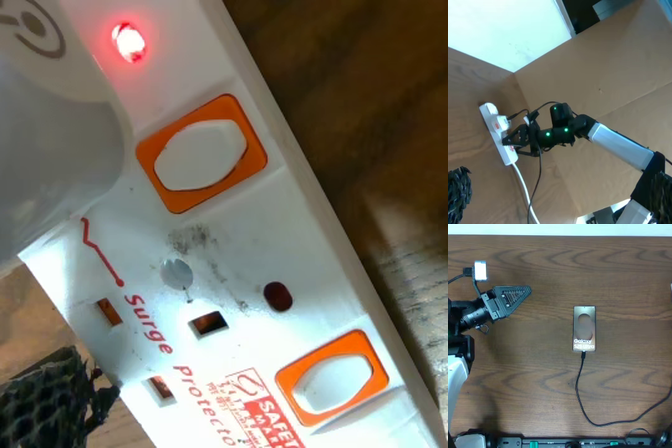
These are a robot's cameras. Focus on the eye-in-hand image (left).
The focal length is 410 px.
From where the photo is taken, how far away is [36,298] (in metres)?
0.137

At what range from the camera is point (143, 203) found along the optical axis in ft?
0.262

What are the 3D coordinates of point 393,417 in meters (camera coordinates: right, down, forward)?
(0.036, 0.041, 0.082)

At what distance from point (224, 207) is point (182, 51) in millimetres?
29

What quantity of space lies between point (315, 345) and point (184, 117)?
5.1cm

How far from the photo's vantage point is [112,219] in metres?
0.084

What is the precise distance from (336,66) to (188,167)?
3.8cm

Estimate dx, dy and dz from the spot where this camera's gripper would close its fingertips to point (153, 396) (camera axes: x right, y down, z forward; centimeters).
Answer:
(-2.8, 0.7, 0.4)

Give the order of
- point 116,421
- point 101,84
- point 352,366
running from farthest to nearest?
1. point 116,421
2. point 352,366
3. point 101,84

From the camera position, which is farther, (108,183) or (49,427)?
(49,427)

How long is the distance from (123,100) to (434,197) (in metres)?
0.066

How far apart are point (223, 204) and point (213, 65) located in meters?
0.025

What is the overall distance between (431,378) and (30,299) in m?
0.123

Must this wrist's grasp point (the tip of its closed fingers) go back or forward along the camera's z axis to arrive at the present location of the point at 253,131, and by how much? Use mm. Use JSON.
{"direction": "back", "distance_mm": 20}

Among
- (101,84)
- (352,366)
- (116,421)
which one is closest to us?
(101,84)

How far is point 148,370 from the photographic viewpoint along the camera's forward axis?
9.6 cm

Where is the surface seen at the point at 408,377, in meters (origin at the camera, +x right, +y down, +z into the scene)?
(0.041, 0.034, 0.086)

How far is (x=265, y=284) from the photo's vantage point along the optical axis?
0.079 metres

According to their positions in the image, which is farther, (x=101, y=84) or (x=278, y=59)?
(x=278, y=59)

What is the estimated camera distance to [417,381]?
91mm

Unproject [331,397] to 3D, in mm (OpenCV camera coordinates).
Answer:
(23, 36, 82)

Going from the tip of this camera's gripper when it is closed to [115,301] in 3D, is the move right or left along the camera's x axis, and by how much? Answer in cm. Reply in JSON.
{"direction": "left", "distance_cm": 3.5}

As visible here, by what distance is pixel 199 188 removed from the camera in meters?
0.077

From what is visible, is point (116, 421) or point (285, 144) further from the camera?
point (116, 421)

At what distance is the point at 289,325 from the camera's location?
80mm

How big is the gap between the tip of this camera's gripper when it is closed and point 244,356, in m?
0.014

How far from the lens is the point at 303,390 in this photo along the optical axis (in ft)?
0.271
